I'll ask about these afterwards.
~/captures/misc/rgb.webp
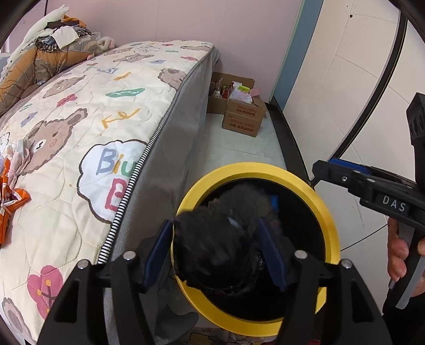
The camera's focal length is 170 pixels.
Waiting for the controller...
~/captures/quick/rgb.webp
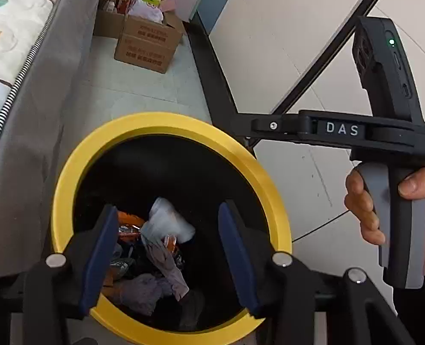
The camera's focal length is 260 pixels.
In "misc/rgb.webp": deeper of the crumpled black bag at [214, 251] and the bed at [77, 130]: the bed
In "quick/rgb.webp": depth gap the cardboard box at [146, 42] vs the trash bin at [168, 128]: 77.9 cm
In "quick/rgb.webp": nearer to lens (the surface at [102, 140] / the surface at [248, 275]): the surface at [248, 275]
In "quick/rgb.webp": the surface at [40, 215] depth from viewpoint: 30.6 cm
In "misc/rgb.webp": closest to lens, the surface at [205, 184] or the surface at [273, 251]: the surface at [273, 251]
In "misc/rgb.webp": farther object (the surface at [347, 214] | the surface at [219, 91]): the surface at [219, 91]
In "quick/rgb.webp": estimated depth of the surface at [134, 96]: 107.8 cm
